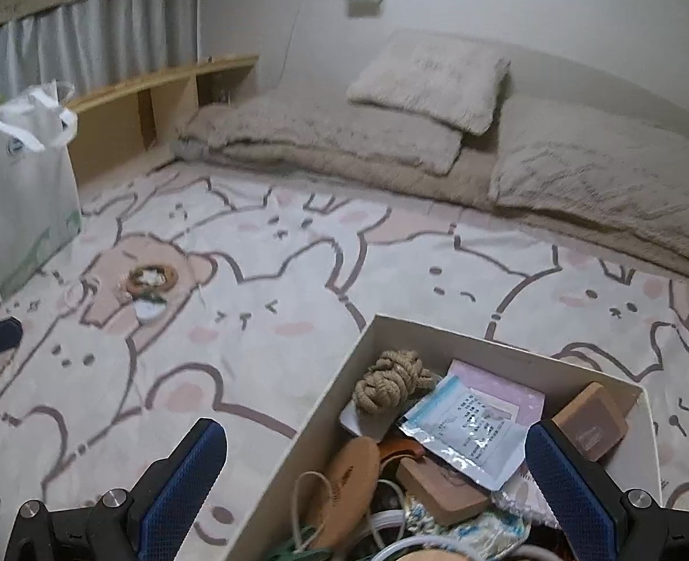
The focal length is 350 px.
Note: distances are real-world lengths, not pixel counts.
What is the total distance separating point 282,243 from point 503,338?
397mm

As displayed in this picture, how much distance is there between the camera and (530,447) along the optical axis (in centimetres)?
9.4

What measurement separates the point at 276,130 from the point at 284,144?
49mm

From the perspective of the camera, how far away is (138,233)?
67.0cm

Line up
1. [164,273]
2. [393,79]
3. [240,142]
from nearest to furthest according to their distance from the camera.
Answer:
[164,273]
[393,79]
[240,142]

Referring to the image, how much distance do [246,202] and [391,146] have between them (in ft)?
1.167

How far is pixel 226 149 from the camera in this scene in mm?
917

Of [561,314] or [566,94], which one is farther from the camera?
[566,94]

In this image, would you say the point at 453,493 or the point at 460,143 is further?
the point at 460,143

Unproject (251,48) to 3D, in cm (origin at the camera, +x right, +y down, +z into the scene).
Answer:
(-39.2, -94.8, 118.2)

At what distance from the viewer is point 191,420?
0.335 m

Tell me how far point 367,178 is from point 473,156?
10.69 inches

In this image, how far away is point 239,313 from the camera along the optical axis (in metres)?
0.481

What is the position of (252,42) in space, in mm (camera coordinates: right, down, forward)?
(-390, -969, 1168)

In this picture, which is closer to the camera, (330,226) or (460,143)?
(330,226)

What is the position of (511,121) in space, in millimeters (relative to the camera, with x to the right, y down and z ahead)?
(432, -439, 808)

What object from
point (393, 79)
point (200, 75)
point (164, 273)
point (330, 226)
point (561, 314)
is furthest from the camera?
point (200, 75)

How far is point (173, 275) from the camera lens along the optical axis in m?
0.559

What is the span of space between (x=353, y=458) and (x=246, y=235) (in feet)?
1.696

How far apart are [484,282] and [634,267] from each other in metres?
0.360

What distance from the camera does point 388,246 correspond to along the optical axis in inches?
23.34

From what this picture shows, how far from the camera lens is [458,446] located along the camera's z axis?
226 mm

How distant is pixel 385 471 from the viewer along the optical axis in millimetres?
239
